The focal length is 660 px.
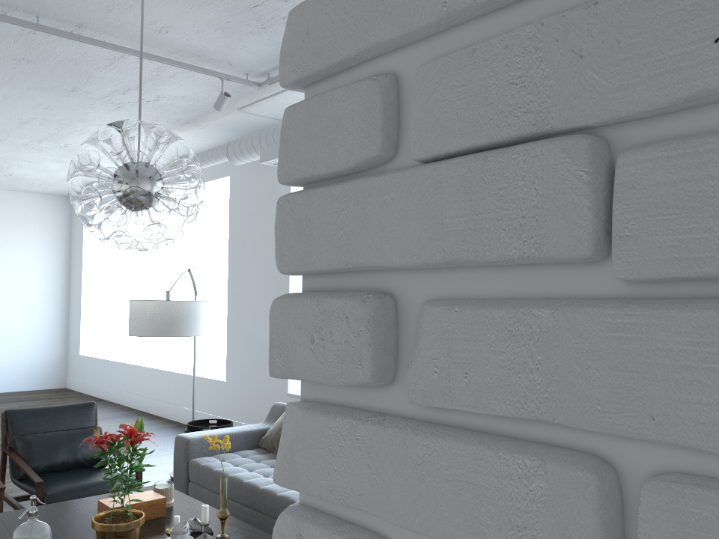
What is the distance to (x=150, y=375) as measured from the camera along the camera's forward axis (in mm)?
8691

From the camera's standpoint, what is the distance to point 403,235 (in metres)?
0.40

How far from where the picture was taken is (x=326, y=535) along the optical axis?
0.45m

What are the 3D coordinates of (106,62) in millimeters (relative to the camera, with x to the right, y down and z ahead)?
(-1870, -1532, 4893)

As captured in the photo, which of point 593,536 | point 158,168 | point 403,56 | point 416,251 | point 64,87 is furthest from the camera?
point 64,87

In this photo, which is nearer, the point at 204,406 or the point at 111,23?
the point at 111,23

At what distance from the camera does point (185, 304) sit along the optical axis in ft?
12.1

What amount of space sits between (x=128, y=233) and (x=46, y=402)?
313 inches

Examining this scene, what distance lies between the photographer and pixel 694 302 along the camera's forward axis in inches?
11.3

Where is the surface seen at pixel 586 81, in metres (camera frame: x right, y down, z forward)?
(0.11, -0.09, 0.32)

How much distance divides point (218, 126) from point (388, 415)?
6585 millimetres

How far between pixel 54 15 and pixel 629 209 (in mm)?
4557

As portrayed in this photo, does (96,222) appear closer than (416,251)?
No

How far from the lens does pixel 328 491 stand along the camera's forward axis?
0.45 metres

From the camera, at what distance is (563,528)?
0.32 meters

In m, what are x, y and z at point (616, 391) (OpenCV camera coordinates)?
(0.12, 0.06, 0.30)

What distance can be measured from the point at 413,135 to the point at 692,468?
0.76 ft

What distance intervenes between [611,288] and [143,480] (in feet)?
18.6

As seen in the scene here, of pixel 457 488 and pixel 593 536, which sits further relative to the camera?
pixel 457 488

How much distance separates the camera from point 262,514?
3.80 metres

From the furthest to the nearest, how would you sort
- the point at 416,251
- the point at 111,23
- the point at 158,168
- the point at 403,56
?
the point at 111,23
the point at 158,168
the point at 403,56
the point at 416,251

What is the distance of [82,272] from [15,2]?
7467 millimetres

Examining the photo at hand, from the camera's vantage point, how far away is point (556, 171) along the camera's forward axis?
326 mm
